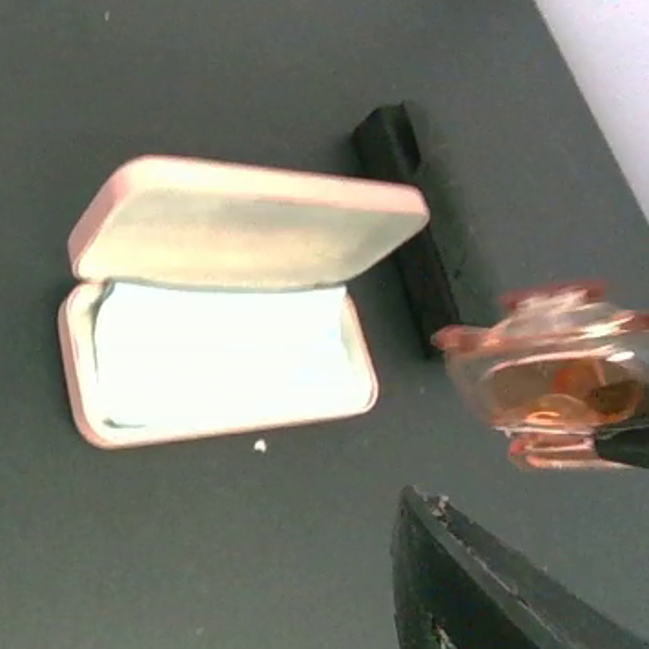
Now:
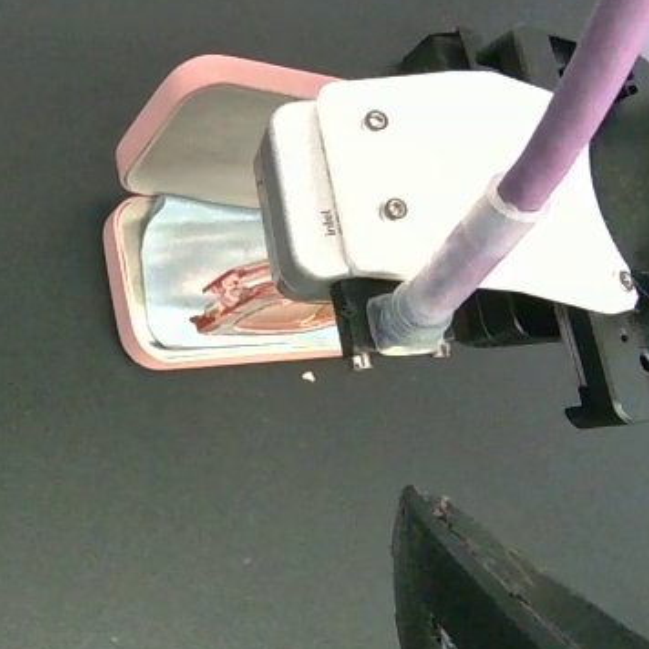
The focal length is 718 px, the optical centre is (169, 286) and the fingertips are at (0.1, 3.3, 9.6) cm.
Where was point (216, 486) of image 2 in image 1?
[168, 558]
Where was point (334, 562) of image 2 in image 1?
[287, 630]
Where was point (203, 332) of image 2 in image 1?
[153, 411]
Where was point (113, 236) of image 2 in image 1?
[67, 321]
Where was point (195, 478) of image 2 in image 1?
[147, 551]
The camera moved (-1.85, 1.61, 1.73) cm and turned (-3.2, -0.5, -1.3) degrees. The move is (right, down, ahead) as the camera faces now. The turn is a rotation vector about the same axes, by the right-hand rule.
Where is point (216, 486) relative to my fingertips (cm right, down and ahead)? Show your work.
Same point in image 1: (168, 558)
Lens distortion: small
Corrected for the turn = (168, 558) rotated by (3.2, 0.5, 1.3) degrees = (169, 513)
Disparity in x = 169 - 216 = -47 px
Pixels from centre = 169 - 169 = 0 px
Depth = (focal length · move right - pixels from centre · move ahead) / disparity = (718 · (-1.85) - 0 · 1.73) / (-47) = (-1328.3 - 0) / (-47) = -1328.3 / (-47) = 28.3 cm
Right of the camera = (x - centre x) · depth / focal length = (216 - 169) · 28.3 / 718 = 1.9 cm
Down from the camera = (y - centre y) · depth / focal length = (486 - 286) · 28.3 / 718 = 7.9 cm
Offset = (right, down, depth) - fingertips = (1.9, 7.9, 28.3) - (0.1, 3.3, 9.6) = (1.8, 4.6, 18.7) cm
Would the fingertips close on that exact spot? no
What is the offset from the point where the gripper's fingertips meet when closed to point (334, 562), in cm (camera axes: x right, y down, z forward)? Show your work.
Same point in image 1: (287, 630)
Lens distortion: small
Corrected for the turn = (287, 630) rotated by (3.2, 0.5, 1.3) degrees = (283, 585)
Disparity in x = 283 - 334 = -51 px
Pixels from centre = 283 - 169 = 114 px
Depth = (focal length · move right - pixels from centre · move ahead) / disparity = (718 · (-1.85) - 114 · 1.73) / (-51) = (-1328.3 - 197.22) / (-51) = -1525.52 / (-51) = 29.9 cm
Right of the camera = (x - centre x) · depth / focal length = (334 - 169) · 29.9 / 718 = 6.9 cm
Down from the camera = (y - centre y) · depth / focal length = (562 - 286) · 29.9 / 718 = 11.5 cm
Offset = (right, down, depth) - fingertips = (6.9, 11.5, 29.9) - (0.1, 3.3, 9.6) = (6.8, 8.2, 20.3) cm
Would the fingertips close on that exact spot? no
